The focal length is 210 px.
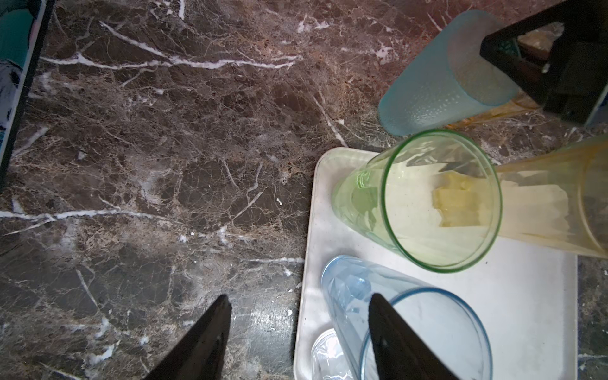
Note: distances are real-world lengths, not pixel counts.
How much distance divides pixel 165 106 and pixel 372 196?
251 mm

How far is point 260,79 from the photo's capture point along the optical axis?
270 millimetres

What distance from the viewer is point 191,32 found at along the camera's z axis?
26.3cm

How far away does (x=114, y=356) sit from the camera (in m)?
0.225

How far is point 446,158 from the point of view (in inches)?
6.10

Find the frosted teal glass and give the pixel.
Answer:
(437, 82)

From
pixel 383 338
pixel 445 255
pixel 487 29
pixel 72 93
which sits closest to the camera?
pixel 383 338

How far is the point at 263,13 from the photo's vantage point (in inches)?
10.91

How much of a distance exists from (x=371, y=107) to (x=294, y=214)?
168mm

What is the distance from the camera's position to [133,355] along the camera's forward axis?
0.746 feet

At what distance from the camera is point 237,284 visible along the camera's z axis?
24.7 cm

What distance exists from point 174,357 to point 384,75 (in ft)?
1.100

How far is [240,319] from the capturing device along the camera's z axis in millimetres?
245

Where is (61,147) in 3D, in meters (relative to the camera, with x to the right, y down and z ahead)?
(-0.259, -0.036, 0.234)

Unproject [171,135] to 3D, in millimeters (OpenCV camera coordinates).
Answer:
(-148, -53, 250)

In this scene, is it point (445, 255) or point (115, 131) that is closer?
point (445, 255)

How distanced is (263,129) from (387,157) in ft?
0.561

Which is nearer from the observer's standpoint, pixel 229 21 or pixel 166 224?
pixel 166 224

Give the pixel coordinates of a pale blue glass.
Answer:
[348,289]

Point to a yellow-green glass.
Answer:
(441, 200)
